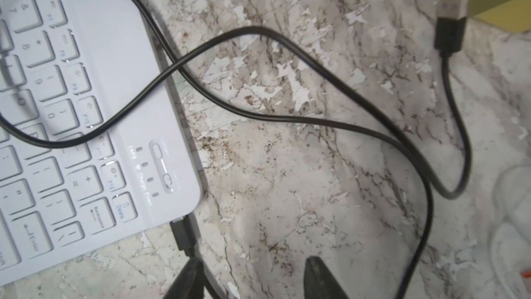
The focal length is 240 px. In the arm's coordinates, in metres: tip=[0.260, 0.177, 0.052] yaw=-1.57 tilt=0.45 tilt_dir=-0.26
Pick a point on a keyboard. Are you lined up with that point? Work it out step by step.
Keyboard: pixel (8, 206)
Going straight down, the gripper lands at: (239, 227)
Error right in the image ≈ -0.120 m
Error up in the image ≈ 0.014 m
Image right, in the arm's axes = (cos(yaw), sin(yaw)) = (cos(-1.57), sin(-1.57)) = (0.001, -1.000)
Image up, in the arm's axes = (-sin(yaw), cos(yaw)) = (1.000, 0.001)
Move = error right × image right + error up × image up = -0.120 × (0.001, -1.000) + 0.014 × (1.000, 0.001) = (0.014, 0.120) m
New position = tip + move = (0.260, 0.177) + (0.014, 0.120) = (0.274, 0.297) m
Distance to move = √(0.014² + 0.120²) = 0.121 m
Lined up (within 0.02 m)? 0.121 ≥ 0.02, so no
